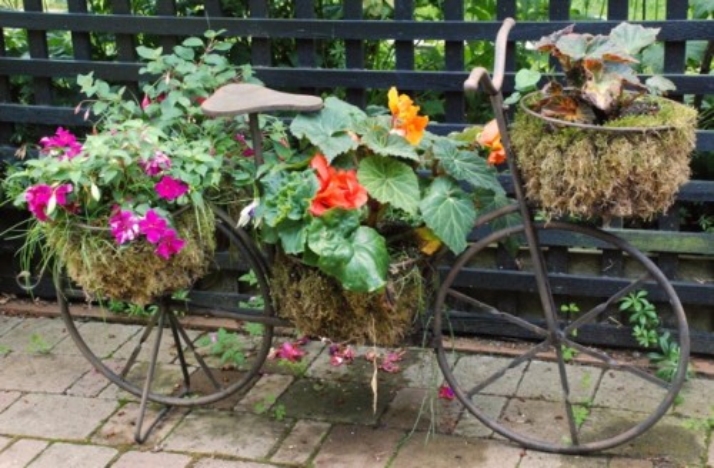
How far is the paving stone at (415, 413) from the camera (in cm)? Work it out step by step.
Endpoints: (389, 405), (458, 416)
Actual size ≈ 25.4 cm
Size in the image = sqrt((458 - 389)^2 + (416 - 405)^2) = 70 px
Focal length ≈ 1120 px
Distance = focal length * actual size / size in the image = 1120 * 25.4 / 70 = 406.4 cm
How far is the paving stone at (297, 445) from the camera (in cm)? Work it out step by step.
Endpoints: (270, 460), (330, 424)
Actual size ≈ 24.2 cm
Size in the image = sqrt((330 - 270)^2 + (460 - 424)^2) = 70 px
Distance = focal length * actual size / size in the image = 1120 * 24.2 / 70 = 387.2 cm
